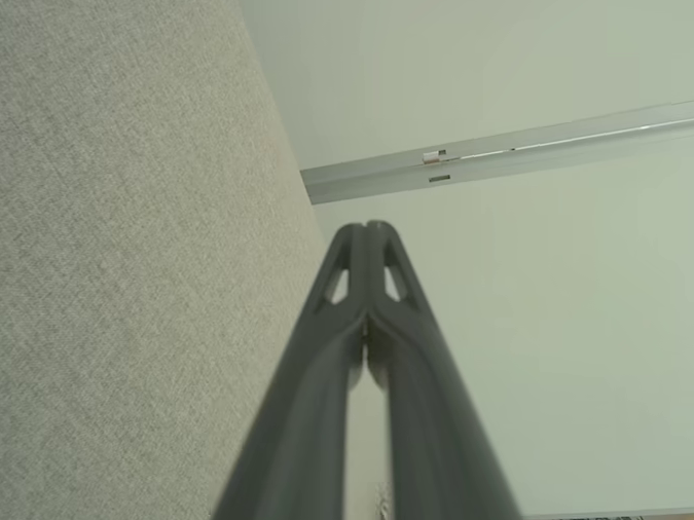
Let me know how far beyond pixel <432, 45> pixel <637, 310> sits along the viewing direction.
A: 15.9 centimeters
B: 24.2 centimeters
B: 24.2 centimeters

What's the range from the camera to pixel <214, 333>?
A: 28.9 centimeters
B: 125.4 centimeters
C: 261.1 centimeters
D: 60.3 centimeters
A: 28.9 centimeters

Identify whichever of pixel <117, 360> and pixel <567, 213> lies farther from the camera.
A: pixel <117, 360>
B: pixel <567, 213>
B: pixel <567, 213>

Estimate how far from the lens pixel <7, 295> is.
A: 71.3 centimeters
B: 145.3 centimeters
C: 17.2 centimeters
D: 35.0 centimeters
C: 17.2 centimeters

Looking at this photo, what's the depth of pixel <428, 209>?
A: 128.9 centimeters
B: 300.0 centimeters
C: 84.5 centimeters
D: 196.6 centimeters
C: 84.5 centimeters

